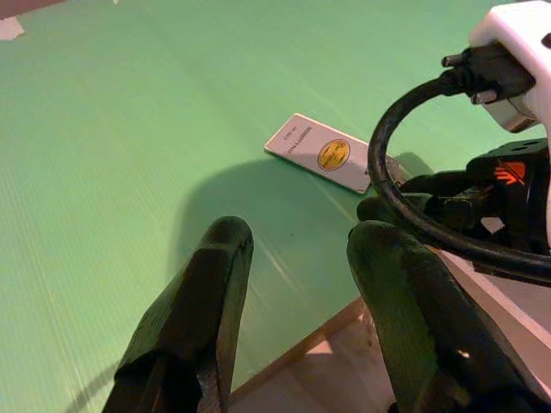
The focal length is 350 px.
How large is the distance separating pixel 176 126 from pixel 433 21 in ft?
0.935

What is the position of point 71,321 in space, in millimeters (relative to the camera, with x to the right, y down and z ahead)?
(-111, 61, 186)

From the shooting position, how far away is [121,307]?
0.624ft

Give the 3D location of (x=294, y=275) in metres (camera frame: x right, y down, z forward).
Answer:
(0.010, 0.039, 0.204)

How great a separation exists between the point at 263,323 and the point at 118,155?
16.0 cm

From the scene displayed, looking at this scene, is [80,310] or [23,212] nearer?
[80,310]

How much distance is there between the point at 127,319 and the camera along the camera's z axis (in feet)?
0.613

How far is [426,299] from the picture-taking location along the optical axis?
63mm

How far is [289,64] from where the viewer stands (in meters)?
0.309

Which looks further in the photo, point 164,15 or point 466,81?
point 164,15

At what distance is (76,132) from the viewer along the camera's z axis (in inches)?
10.31

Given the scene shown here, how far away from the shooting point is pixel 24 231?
215mm

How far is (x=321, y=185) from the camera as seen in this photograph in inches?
9.40

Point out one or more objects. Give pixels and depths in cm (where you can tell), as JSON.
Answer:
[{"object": "green mat", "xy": [129, 146], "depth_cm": 25.4}, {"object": "white card", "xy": [322, 152], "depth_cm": 25.1}, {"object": "black cable", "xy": [398, 206]}]

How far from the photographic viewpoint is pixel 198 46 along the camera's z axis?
0.322 metres

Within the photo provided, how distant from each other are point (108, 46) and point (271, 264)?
0.266 meters

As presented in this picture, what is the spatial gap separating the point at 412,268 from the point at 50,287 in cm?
20.3

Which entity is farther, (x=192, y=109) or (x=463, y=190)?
(x=192, y=109)
